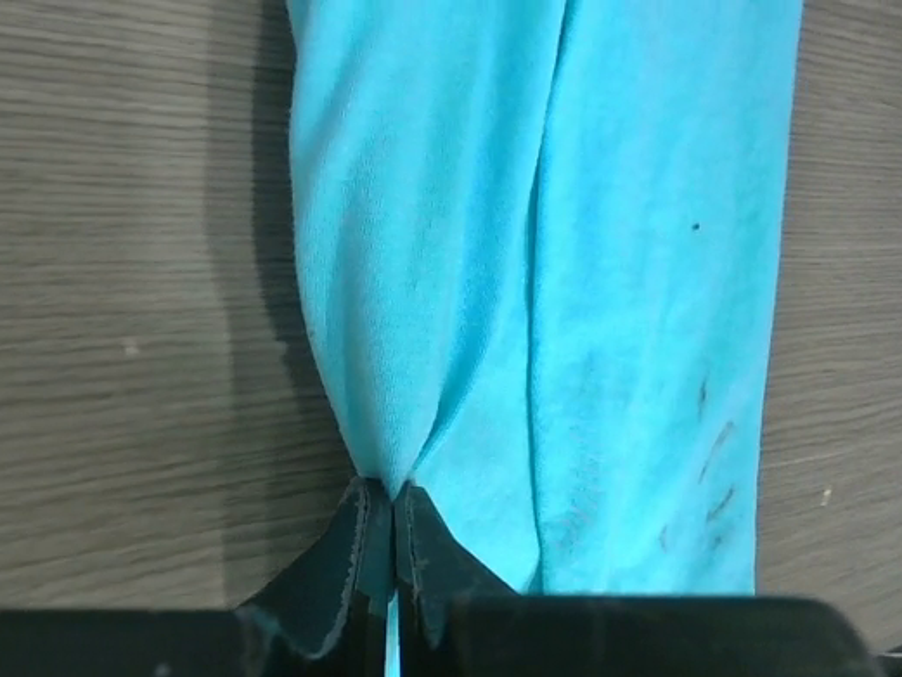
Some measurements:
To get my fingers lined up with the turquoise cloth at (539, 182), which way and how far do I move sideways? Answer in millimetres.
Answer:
Probably 41 millimetres right.
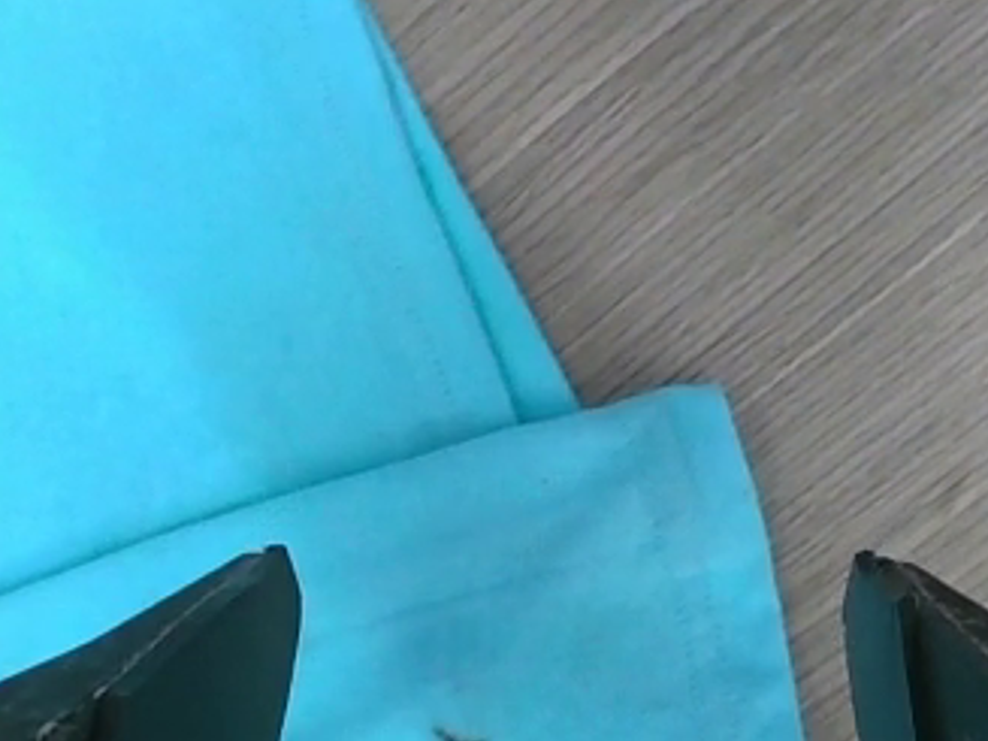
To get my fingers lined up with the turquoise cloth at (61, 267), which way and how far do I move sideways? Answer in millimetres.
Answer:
Probably 105 millimetres left.
